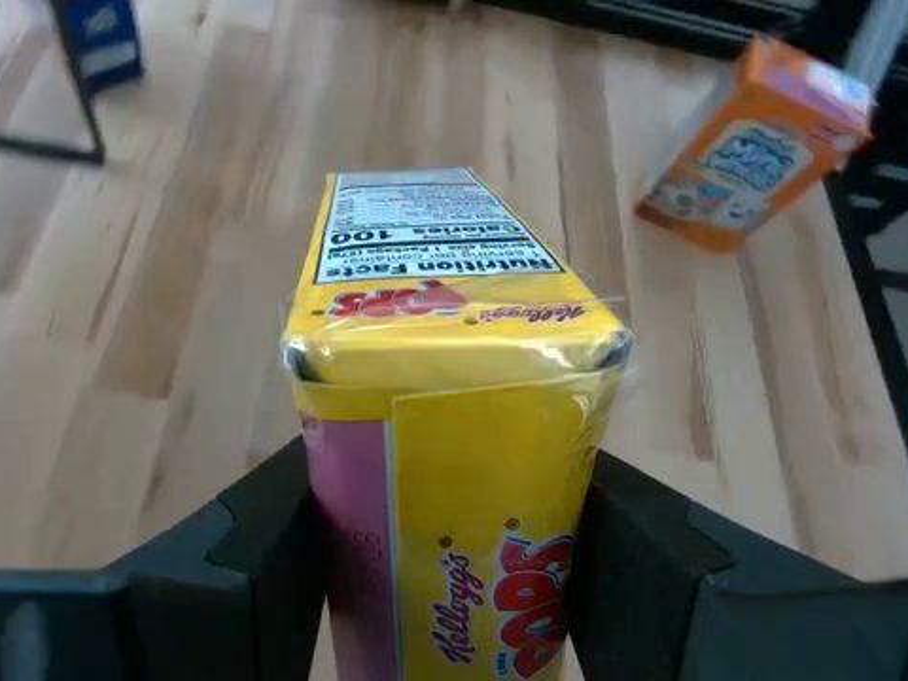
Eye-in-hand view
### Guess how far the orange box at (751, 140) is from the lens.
14 inches

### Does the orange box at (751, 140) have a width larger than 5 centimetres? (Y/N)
Y

